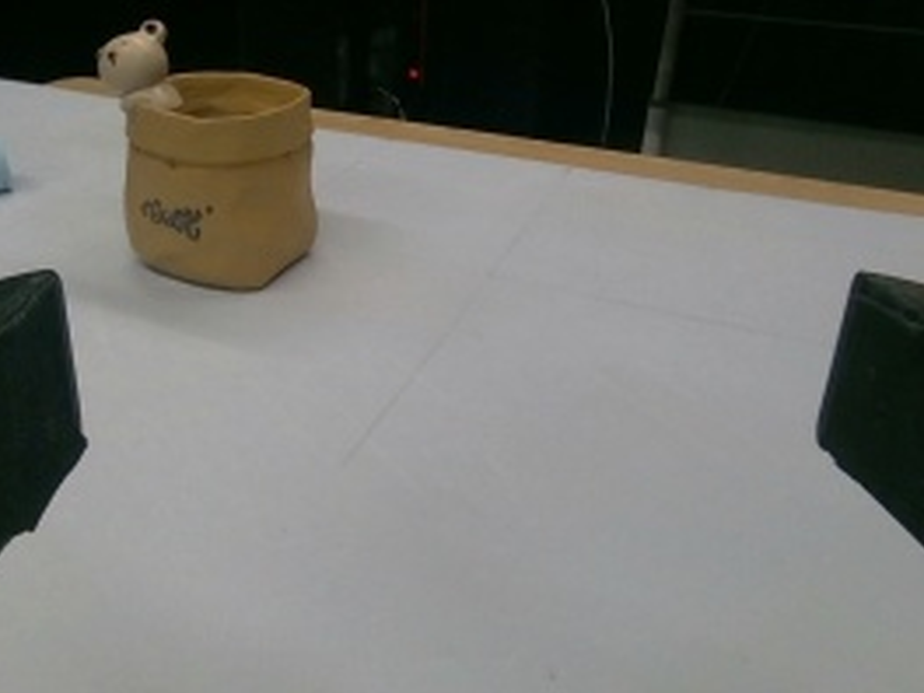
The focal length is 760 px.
**To grasp the small tan sack-shaped ceramic pot at column 222, row 211, what opening width is needed in centimetres? Return JSON.**
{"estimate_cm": 7.6}

